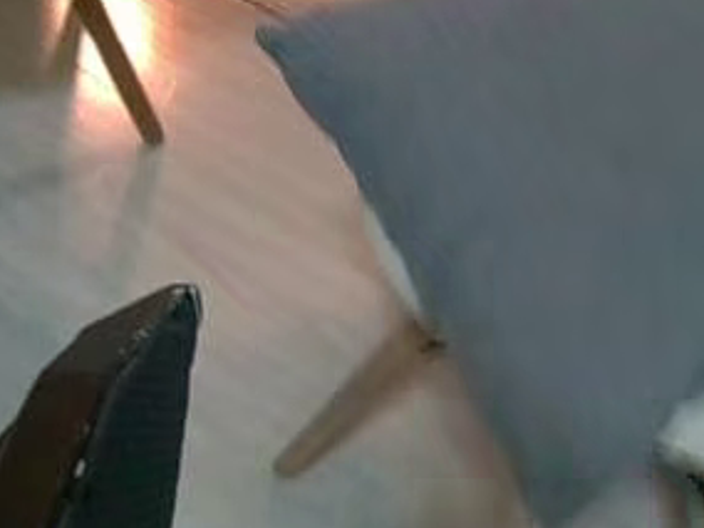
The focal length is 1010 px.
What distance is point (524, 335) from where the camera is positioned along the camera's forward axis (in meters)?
0.50

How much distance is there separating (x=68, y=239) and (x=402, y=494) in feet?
1.31

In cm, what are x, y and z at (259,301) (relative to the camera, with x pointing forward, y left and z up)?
(98.3, 8.8, -3.4)

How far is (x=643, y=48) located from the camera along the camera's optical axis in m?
0.57

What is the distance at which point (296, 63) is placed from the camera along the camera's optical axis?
596 millimetres

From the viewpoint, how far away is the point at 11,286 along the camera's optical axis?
3.121 feet

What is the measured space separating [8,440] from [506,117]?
48.1 cm

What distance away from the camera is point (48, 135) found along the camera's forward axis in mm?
1058

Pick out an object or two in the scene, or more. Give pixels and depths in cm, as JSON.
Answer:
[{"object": "grey pillow", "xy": [690, 162], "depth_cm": 53.0}]

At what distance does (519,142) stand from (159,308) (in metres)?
0.45

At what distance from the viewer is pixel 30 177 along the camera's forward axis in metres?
1.02

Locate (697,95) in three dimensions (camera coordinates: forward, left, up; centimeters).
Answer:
(55.2, -19.6, 9.6)

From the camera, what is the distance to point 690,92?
1.813 feet

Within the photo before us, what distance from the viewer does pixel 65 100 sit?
3.577 ft
